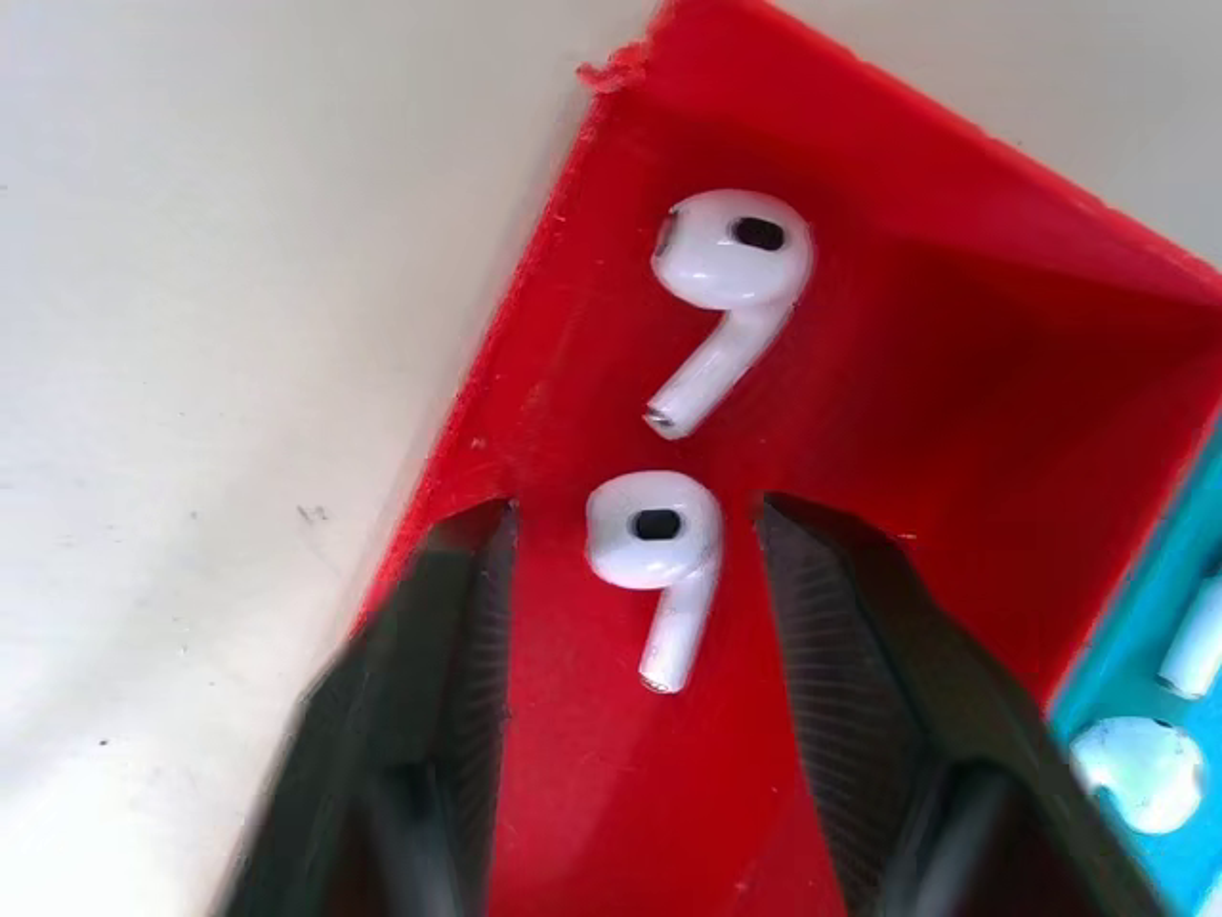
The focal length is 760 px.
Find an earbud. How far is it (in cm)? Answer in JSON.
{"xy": [655, 524], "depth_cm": 10.4}
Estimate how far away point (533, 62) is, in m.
0.100
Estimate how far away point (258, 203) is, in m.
0.105
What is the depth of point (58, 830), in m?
0.122
